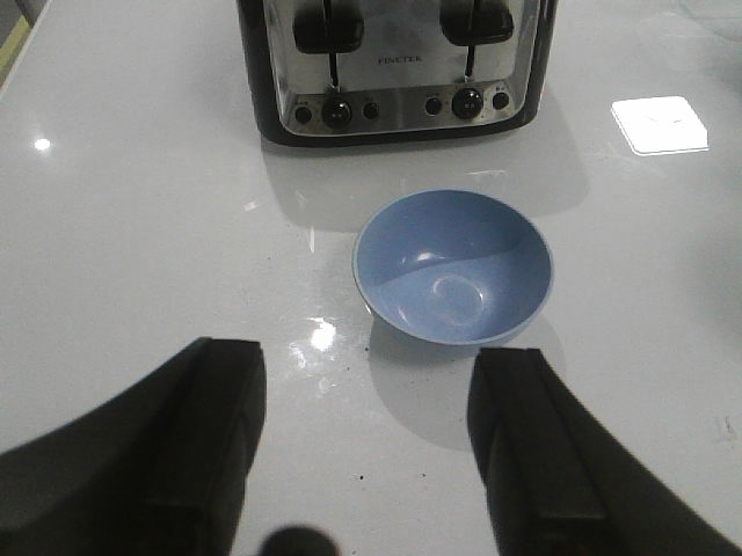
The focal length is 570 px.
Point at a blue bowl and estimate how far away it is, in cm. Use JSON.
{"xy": [452, 266], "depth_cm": 43.9}
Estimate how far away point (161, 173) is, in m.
0.533
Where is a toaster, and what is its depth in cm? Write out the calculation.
Pixel: (346, 72)
Edge pixels: (248, 72), (544, 72)
Span in pixels = 544 - 248 = 296 px
Real span ≈ 25.3 cm
Distance = focal length · real span / span in pixels = 570 · 25.3 / 296 = 48.7 cm
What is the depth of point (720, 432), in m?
0.363
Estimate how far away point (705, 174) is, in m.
0.510
